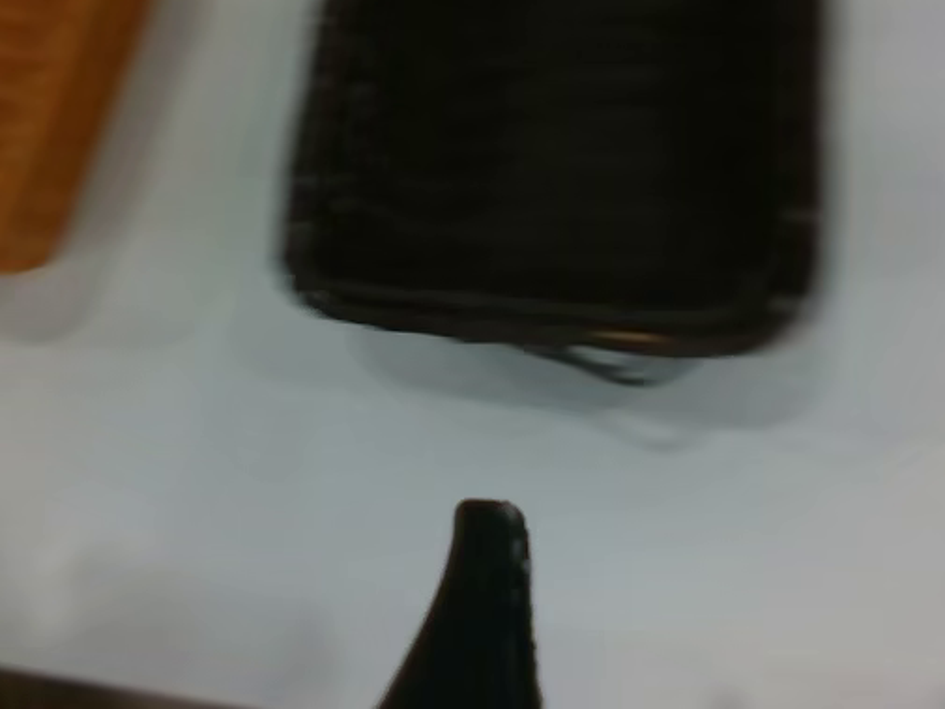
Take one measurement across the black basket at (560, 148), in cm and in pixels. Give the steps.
True span: about 20.7 cm
Edges: (312, 76), (815, 85)
Apparent span = sqrt((815 - 312)^2 + (85 - 76)^2) = 503 px
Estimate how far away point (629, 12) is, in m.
0.58
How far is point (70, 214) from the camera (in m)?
0.62
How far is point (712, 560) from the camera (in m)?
0.49
